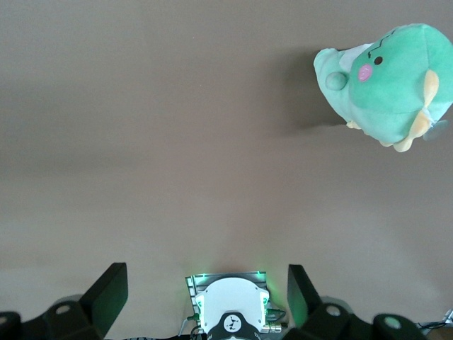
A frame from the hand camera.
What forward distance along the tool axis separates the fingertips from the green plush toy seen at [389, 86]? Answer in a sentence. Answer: Moving straight along its axis, the tool tip reaches the level of the green plush toy seen at [389, 86] after 12.6 centimetres.
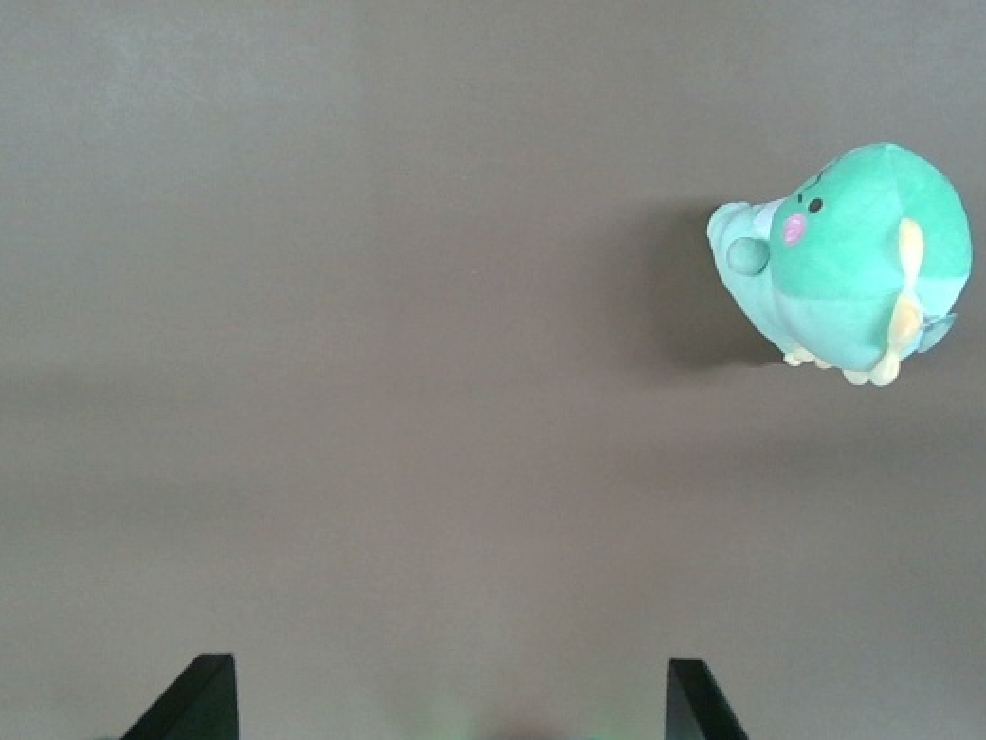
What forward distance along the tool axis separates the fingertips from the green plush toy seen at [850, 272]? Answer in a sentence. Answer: Moving straight along its axis, the tool tip reaches the level of the green plush toy seen at [850, 272] after 23.8 centimetres.
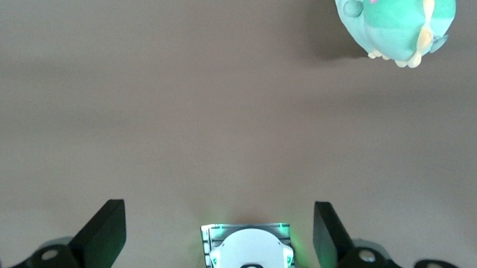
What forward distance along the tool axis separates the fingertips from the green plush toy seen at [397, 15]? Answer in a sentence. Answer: Moving straight along its axis, the tool tip reaches the level of the green plush toy seen at [397, 15] after 22.6 centimetres.
